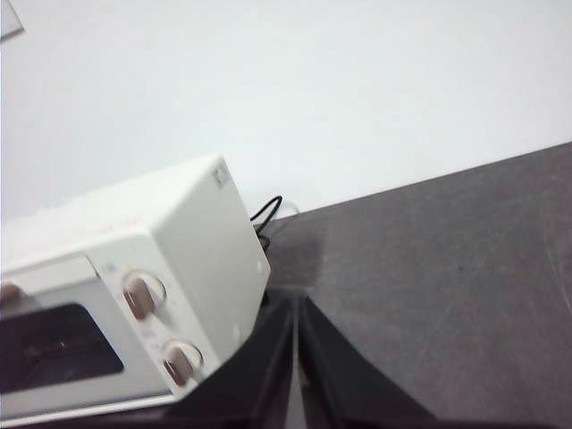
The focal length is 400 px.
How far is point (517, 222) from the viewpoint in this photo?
20.19 inches

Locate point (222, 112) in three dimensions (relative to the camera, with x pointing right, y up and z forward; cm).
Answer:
(-12.2, 17.7, 70.4)

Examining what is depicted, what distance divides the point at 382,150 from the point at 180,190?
1.382ft

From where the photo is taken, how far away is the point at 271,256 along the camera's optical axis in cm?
65.5

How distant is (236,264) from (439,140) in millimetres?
432

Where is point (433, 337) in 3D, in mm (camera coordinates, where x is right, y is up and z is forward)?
(135, -120, 392)

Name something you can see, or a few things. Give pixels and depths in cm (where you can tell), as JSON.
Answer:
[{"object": "steamer", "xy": [134, 296], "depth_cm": 32.1}, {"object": "black cable", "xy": [277, 203]}]

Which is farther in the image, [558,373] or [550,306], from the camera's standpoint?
[550,306]

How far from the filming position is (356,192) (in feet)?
2.439

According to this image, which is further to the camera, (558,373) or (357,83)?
(357,83)

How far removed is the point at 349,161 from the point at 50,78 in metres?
0.544

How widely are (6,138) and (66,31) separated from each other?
0.808ft

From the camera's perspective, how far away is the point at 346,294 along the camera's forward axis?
19.62 inches

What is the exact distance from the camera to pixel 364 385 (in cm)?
7.4

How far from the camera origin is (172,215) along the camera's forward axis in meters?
0.351

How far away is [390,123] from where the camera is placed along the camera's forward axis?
2.246 feet

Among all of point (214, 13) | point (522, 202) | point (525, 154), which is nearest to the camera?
point (522, 202)

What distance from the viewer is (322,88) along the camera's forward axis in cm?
67.1
